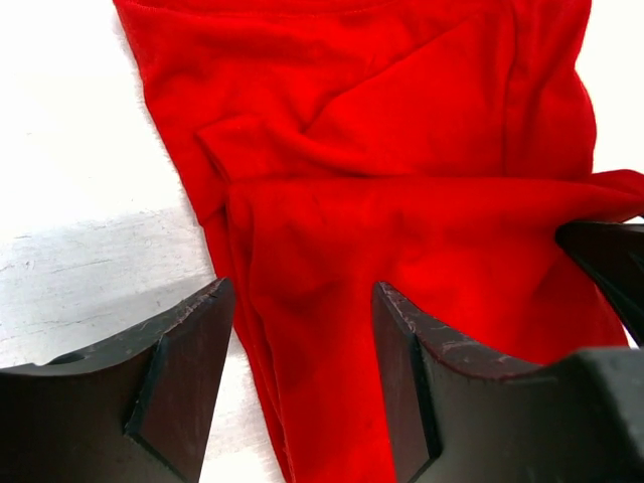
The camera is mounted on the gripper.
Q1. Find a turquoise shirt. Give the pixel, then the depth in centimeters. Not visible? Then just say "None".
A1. None

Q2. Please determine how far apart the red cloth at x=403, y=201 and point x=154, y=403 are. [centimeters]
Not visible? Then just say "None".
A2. roughly 12.0cm

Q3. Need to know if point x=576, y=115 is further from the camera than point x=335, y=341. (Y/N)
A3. Y

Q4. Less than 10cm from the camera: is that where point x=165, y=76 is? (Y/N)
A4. N

